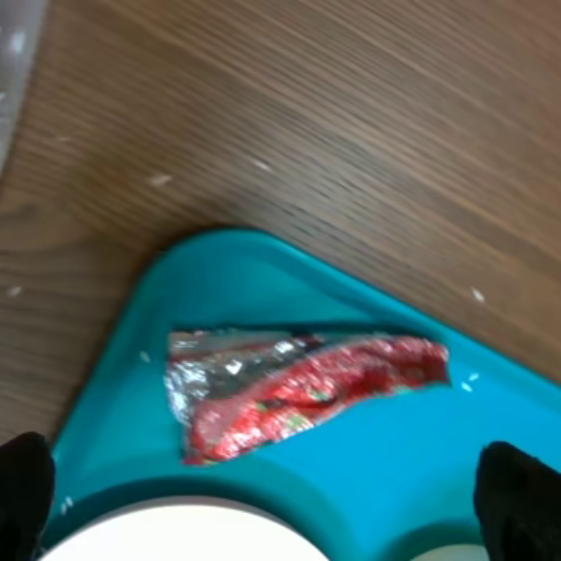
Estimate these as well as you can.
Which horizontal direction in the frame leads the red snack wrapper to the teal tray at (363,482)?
Right.

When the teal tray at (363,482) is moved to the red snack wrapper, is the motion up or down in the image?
Up.

